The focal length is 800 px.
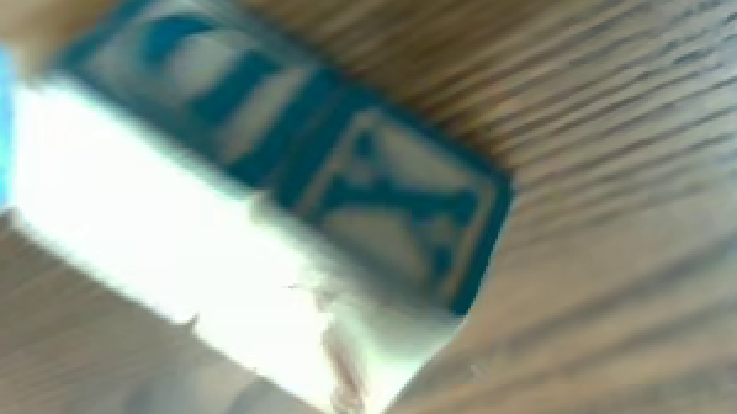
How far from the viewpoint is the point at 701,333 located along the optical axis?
0.416 ft

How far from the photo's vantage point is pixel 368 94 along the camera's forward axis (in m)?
0.118

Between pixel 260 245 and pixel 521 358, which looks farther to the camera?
pixel 521 358

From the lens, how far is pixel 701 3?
9.2 centimetres

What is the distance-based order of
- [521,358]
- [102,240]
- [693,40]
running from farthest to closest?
[521,358] > [102,240] > [693,40]

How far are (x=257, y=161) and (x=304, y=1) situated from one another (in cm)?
2.7

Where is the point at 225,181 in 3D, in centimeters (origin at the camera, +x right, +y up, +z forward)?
(-1.7, 0.3, 9.7)

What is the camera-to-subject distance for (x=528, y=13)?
10.1cm

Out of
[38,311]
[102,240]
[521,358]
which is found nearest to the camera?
[102,240]

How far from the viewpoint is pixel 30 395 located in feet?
0.814

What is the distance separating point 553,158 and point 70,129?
65 millimetres

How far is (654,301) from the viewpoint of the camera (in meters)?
0.126

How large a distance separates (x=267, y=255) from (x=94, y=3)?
1.69 inches

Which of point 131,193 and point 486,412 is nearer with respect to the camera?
point 131,193

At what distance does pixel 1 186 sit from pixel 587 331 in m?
0.095

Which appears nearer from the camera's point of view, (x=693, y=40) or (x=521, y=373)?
(x=693, y=40)

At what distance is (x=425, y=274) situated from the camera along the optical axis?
0.101m

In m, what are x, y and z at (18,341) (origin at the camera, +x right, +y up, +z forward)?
(-0.096, -0.037, 0.225)

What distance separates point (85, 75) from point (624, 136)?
7.1 centimetres

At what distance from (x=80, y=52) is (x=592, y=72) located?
2.59 inches

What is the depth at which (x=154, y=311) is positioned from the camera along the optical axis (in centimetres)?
18.7

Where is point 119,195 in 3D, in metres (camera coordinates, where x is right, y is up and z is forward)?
(-0.032, 0.001, 0.105)

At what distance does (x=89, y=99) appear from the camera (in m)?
0.097
